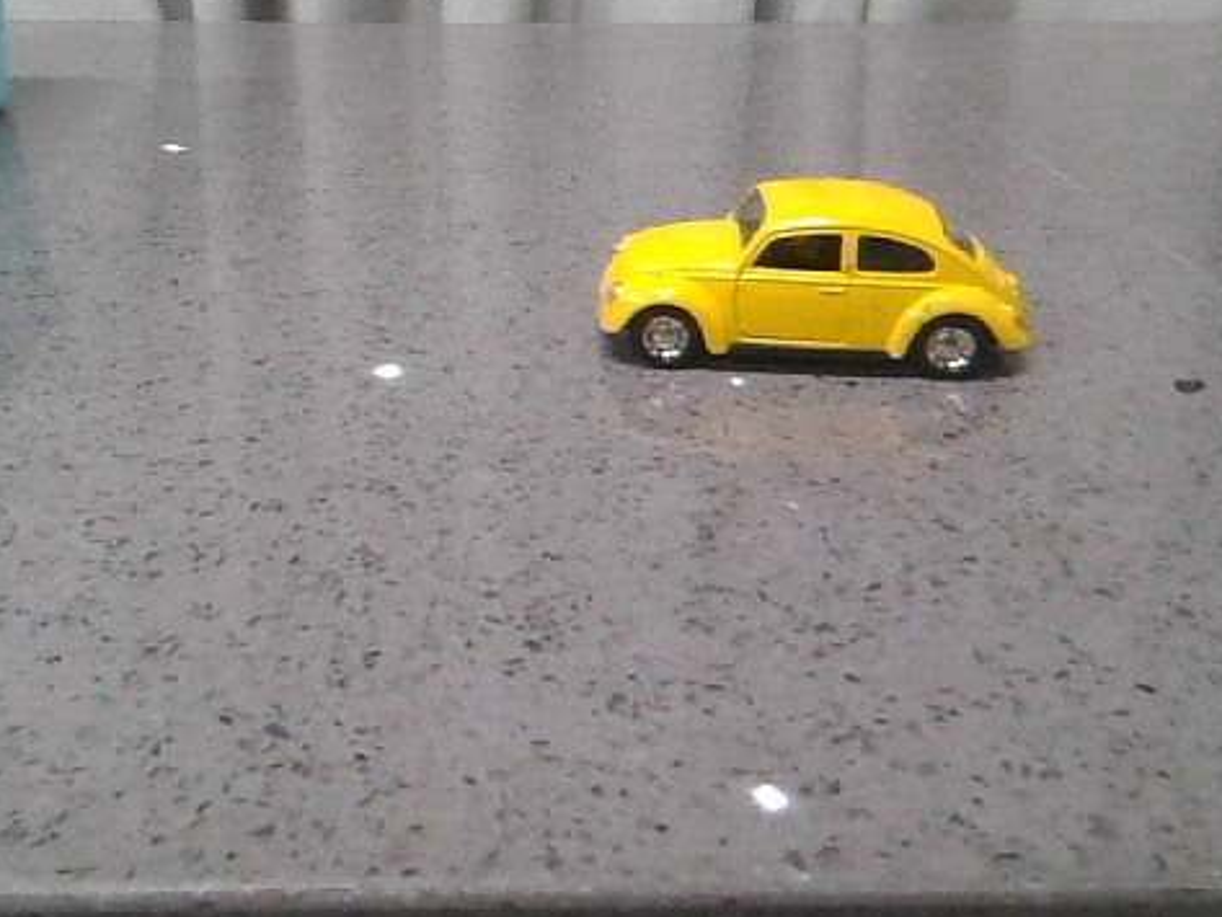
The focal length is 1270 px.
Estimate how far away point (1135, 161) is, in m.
0.806
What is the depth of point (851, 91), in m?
0.766
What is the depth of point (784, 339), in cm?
30.9
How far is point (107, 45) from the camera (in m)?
0.752
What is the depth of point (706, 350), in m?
0.310
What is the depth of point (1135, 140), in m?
0.801
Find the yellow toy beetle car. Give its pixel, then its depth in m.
(874, 267), 0.304 m
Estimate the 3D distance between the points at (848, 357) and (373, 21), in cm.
56.0
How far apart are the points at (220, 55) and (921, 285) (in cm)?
55.9
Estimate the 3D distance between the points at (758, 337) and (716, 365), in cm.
1.2
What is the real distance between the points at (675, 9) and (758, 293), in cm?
48.3
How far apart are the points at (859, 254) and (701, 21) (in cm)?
47.9
